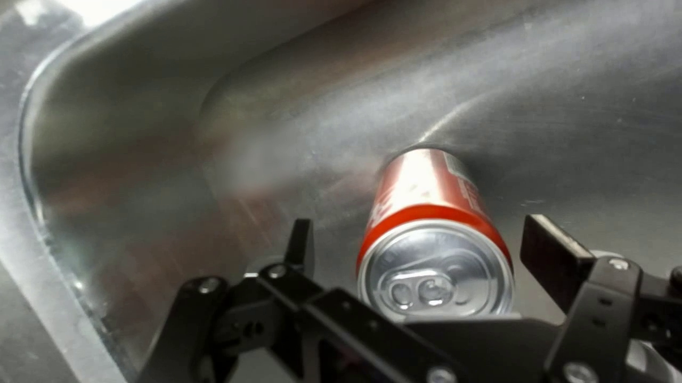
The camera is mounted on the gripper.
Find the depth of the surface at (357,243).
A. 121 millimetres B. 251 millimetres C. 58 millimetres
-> B. 251 millimetres
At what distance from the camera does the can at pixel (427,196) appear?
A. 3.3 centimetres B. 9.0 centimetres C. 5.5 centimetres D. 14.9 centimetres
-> D. 14.9 centimetres
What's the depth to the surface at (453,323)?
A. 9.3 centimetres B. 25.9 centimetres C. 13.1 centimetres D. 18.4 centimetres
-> A. 9.3 centimetres
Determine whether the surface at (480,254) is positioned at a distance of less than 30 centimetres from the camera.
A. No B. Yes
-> B. Yes
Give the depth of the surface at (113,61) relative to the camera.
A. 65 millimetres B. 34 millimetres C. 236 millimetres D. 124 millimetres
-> D. 124 millimetres
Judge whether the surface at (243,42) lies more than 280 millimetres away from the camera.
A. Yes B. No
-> B. No
